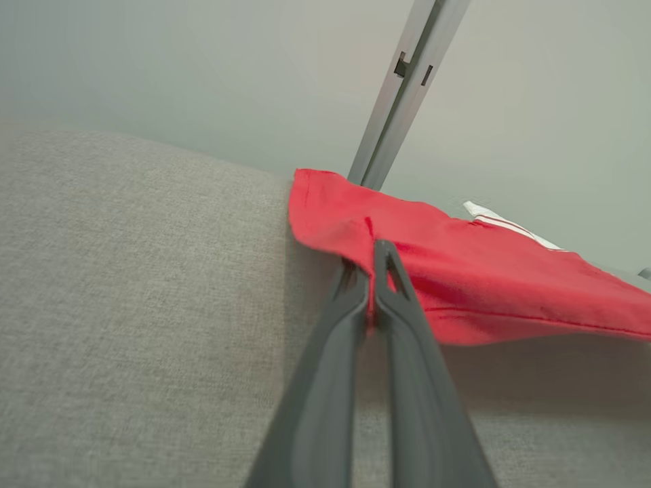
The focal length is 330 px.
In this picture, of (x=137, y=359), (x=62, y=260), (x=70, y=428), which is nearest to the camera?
(x=70, y=428)

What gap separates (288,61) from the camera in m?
0.525

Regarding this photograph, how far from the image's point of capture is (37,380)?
0.149 meters

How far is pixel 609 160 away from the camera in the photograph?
0.668 meters

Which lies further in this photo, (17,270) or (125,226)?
(125,226)

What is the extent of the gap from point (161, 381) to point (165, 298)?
0.049 m

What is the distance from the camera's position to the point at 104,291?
0.619 feet

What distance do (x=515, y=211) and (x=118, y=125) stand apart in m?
0.828

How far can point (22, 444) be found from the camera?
5.15 inches

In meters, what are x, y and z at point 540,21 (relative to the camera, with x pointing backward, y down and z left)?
(-0.498, -0.381, -0.365)

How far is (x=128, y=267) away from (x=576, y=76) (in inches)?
30.11

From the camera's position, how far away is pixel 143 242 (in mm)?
223

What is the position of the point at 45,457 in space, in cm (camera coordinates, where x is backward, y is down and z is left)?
(-13.0, 8.0, 10.5)

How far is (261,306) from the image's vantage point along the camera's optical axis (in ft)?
0.685

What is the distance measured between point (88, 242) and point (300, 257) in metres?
0.132

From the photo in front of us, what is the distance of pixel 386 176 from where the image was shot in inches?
26.56

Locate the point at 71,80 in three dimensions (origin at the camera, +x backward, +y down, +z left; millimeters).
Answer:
(-527, -253, 392)

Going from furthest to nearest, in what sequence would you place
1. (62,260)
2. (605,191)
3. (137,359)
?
(605,191), (62,260), (137,359)

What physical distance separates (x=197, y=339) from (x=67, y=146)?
0.225 metres

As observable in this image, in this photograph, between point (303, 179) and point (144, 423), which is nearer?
point (144, 423)

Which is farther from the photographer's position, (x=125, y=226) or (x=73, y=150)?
(x=73, y=150)

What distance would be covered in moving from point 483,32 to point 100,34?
59.7 centimetres

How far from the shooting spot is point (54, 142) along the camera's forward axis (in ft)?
0.943
